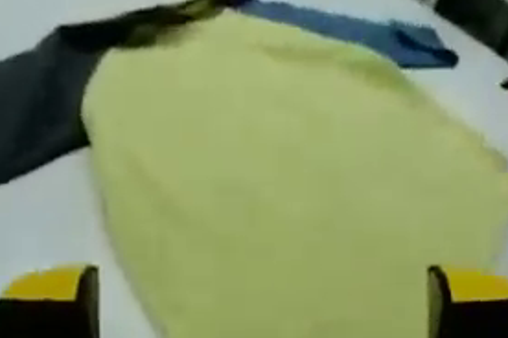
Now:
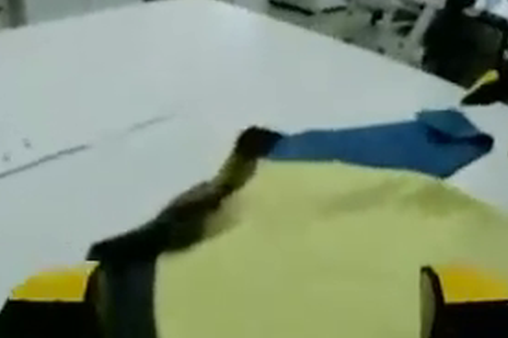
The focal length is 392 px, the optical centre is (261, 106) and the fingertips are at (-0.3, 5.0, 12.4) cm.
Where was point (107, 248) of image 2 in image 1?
[69, 33]
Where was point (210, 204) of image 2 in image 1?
[171, 22]
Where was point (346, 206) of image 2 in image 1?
[296, 57]
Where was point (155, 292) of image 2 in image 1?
[97, 70]
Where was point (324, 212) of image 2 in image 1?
[275, 56]
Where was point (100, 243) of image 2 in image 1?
[63, 26]
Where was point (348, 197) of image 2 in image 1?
[299, 50]
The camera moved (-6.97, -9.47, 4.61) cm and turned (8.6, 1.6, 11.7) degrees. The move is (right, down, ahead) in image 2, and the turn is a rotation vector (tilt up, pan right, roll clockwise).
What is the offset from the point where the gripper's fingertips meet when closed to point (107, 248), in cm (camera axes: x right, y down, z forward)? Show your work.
In image 1: (69, 33)
Lens distortion: too large to triangulate
Depth by eye ≈ 28.2 cm
Right of the camera ≈ -12.3 cm
Down from the camera ≈ 11.5 cm
Offset = (right, down, depth) - fingertips = (-12.3, 11.5, 28.2) - (-0.3, 5.0, 12.4) = (-12.0, 6.5, 15.8) cm
Between the fingers? no
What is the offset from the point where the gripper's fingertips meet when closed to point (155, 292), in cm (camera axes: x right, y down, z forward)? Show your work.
In image 1: (97, 70)
Lens distortion: too large to triangulate
Depth by eye ≈ 26.4 cm
Right of the camera ≈ -8.0 cm
Down from the camera ≈ 14.1 cm
Offset = (right, down, depth) - fingertips = (-8.0, 14.1, 26.4) - (-0.3, 5.0, 12.4) = (-7.7, 9.1, 14.0) cm
Between the fingers? no
